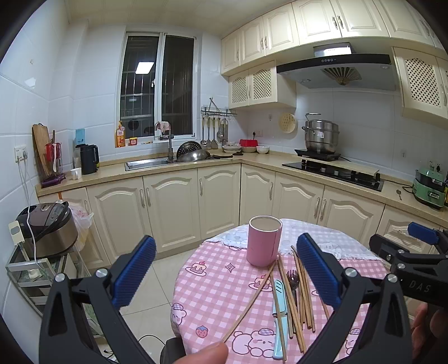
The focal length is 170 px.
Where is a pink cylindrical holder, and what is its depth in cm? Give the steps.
Location: (260, 239)
Endpoints: (247, 238), (279, 243)
Size in the image = √((279 − 247)² + (243 − 238)²) = 32 px
Actual size ≈ 7.6 cm
Distance from the camera = focal length × actual size / size in the image = 170 × 7.6 / 32 = 40.4 cm
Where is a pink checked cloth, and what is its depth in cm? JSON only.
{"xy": [217, 282], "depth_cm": 34.9}
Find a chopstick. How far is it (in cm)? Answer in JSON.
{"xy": [237, 322], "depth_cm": 24.1}
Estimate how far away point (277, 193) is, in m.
1.258
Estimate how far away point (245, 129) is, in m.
2.166
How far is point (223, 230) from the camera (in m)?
1.660
